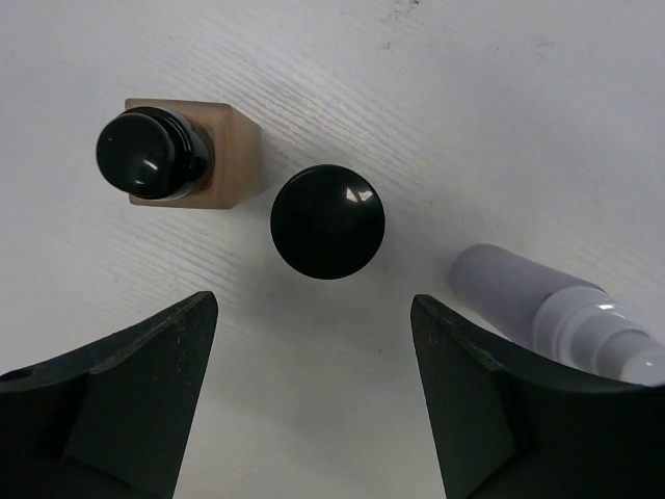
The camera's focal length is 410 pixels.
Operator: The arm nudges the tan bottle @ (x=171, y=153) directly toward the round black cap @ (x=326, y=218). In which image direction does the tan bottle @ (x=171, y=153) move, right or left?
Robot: right
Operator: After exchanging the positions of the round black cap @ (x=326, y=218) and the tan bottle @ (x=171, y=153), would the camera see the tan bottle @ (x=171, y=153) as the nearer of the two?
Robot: no
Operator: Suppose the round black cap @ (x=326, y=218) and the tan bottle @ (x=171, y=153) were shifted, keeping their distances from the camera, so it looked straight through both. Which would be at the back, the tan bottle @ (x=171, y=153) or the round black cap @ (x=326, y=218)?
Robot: the round black cap
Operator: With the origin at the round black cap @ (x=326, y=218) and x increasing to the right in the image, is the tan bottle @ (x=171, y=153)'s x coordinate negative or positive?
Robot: negative
